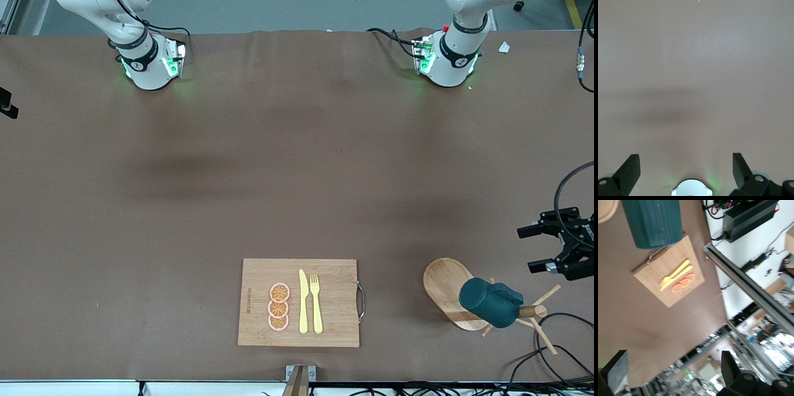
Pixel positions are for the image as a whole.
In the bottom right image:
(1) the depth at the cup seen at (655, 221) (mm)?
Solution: 187
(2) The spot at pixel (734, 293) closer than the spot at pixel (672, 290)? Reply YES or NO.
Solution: NO.
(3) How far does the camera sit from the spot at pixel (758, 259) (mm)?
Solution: 1081
